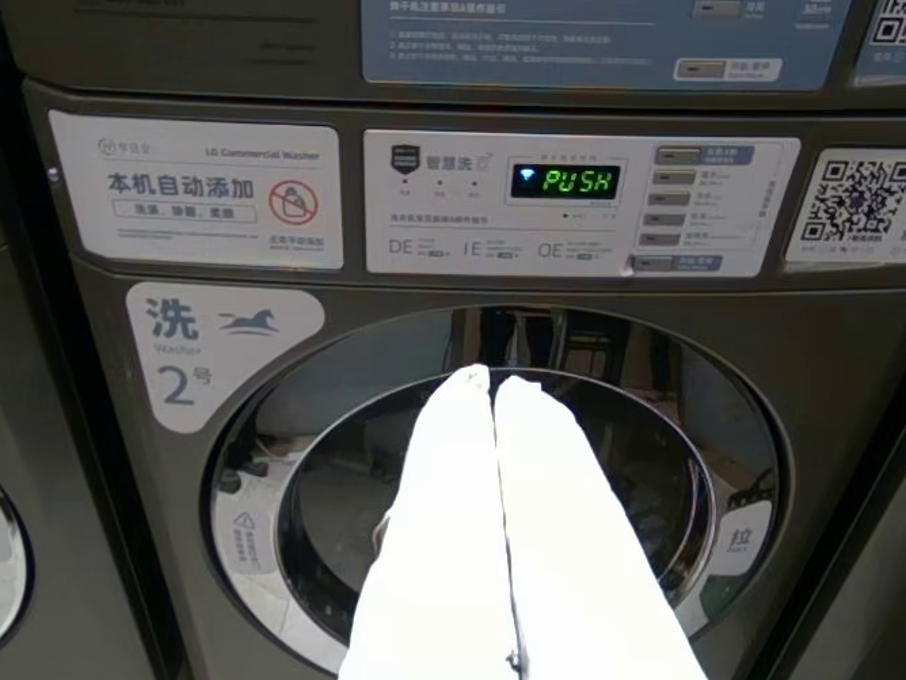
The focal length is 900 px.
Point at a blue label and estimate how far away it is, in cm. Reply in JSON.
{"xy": [647, 29], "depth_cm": 51.5}
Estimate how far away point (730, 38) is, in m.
0.520
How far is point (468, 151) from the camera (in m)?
0.570
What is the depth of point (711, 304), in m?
0.657
